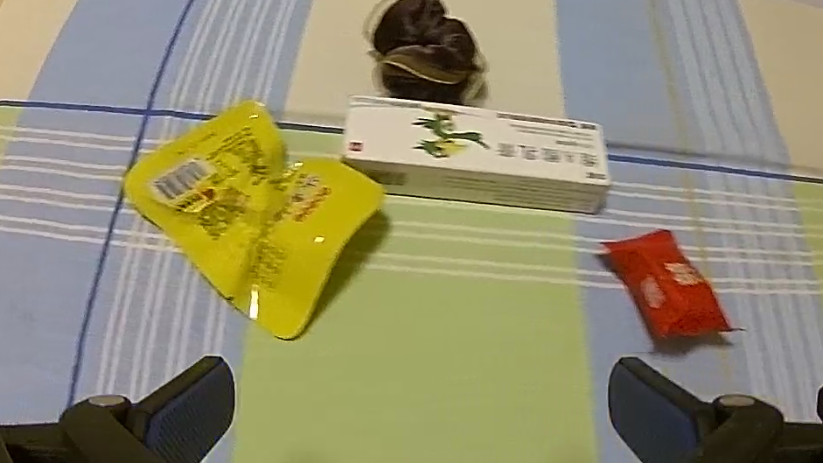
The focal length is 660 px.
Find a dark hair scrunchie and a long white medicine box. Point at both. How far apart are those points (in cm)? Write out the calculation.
Dark hair scrunchie: pixel (426, 46), depth ≈ 32.3 cm
Long white medicine box: pixel (478, 164), depth ≈ 29.5 cm
Gap across the image ≈ 6.6 cm
Depth gap = 32.3 - 29.5 = 2.8 cm
Straight-line distance = sqrt(gap across the image^2 + depth gap^2) = sqrt(6.6^2 + 2.8^2) = 7.2 cm
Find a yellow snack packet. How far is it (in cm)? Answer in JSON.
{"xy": [255, 213], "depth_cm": 27.1}
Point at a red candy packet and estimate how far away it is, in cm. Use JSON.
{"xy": [671, 287], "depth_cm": 27.0}
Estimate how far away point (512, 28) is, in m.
0.38
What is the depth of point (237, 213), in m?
0.28
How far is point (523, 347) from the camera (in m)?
0.28
